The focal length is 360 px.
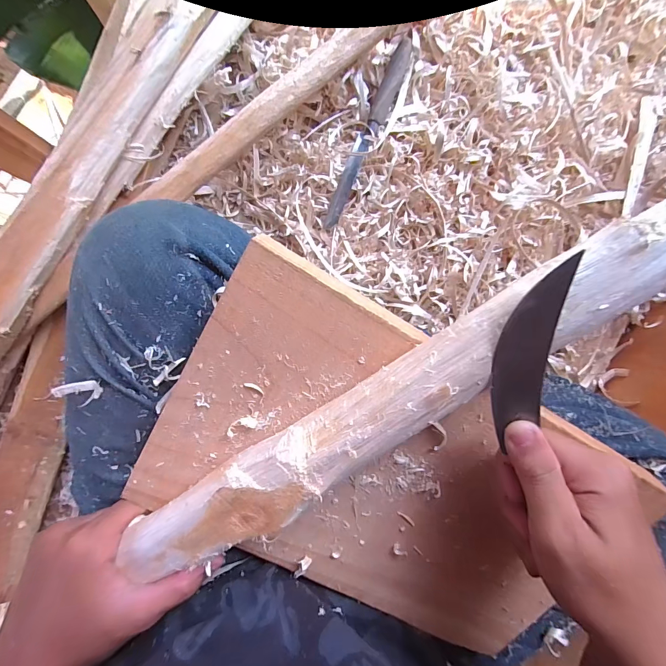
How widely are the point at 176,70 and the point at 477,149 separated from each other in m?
0.323

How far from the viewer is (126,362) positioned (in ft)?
0.781

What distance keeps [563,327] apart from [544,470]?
7.0 centimetres

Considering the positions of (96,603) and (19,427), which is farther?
(19,427)

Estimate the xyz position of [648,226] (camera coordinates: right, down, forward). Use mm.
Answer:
(137, -46, 157)

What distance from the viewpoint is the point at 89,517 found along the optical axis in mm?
239

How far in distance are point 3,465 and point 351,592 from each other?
0.378 meters

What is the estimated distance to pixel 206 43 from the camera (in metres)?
0.350

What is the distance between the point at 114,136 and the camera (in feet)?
1.067

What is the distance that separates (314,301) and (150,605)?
0.217 meters

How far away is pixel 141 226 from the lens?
22.2 cm

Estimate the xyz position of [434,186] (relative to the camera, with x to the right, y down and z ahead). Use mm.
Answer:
(116, -168, 414)

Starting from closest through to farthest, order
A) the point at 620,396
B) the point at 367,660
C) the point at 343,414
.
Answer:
1. the point at 343,414
2. the point at 367,660
3. the point at 620,396

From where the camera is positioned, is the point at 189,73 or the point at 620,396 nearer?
the point at 189,73

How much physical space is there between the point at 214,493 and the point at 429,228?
0.351 meters

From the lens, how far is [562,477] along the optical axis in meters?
0.178

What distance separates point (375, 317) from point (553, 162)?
0.363 m

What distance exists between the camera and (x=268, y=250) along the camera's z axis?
0.636 ft

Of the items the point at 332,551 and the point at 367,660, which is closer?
the point at 367,660

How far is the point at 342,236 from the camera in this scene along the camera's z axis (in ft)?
1.392

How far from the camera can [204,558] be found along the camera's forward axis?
22.7 centimetres

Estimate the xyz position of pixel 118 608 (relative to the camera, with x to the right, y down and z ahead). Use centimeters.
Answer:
(-13.1, 16.8, 22.1)

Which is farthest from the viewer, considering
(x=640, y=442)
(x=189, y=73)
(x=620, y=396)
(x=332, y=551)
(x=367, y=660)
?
(x=620, y=396)
